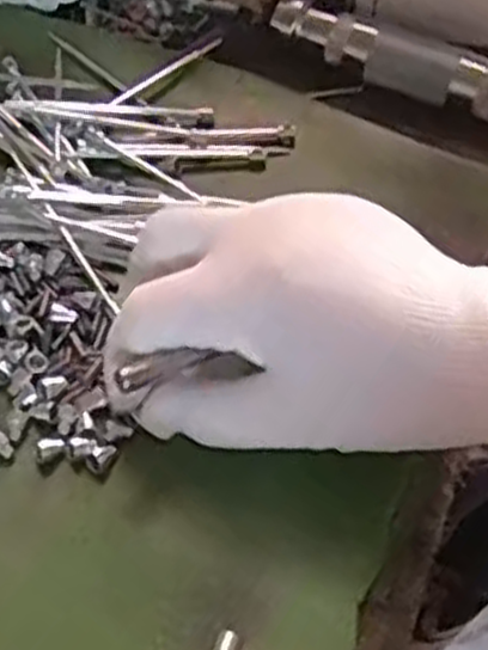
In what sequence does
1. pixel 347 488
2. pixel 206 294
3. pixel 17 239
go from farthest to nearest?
pixel 17 239 > pixel 347 488 > pixel 206 294

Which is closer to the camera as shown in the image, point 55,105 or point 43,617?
point 43,617

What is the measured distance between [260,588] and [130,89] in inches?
9.12

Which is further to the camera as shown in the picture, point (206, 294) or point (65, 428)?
point (65, 428)

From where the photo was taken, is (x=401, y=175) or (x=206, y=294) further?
(x=401, y=175)

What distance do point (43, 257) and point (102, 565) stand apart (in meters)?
0.125

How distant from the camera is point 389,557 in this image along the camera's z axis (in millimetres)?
307

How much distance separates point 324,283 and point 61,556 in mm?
118

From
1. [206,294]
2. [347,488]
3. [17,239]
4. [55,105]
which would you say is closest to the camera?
[206,294]

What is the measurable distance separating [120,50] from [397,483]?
0.243 meters

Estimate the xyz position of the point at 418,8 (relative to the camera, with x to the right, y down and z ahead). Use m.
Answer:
(0.084, -0.153, 0.455)

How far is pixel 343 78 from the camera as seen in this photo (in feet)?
1.441

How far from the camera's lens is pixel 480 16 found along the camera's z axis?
450 millimetres

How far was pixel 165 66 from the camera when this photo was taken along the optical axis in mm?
432

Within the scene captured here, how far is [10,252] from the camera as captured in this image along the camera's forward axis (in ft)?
1.193

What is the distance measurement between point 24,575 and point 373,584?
10.8cm

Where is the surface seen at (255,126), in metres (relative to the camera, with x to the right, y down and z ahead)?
(0.005, -0.087, 0.410)

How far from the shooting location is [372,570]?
0.302 meters

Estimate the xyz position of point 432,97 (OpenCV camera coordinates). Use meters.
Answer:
(0.085, -0.103, 0.427)

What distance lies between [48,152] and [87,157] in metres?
0.017

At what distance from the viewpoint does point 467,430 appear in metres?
0.283

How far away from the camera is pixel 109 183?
0.383 metres

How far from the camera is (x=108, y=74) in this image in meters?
0.425
